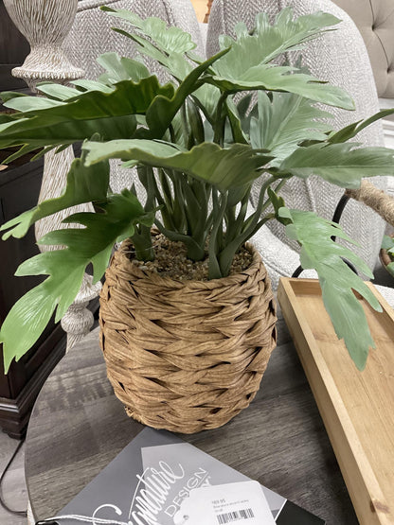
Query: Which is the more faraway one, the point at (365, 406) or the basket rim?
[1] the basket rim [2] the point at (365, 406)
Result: 2
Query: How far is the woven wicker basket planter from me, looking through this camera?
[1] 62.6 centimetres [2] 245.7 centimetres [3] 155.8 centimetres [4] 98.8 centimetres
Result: 1
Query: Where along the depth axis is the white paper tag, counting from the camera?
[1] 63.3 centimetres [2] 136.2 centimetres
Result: 1
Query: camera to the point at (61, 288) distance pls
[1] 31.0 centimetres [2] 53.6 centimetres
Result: 2
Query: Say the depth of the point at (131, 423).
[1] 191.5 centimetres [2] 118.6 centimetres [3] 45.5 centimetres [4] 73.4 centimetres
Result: 4
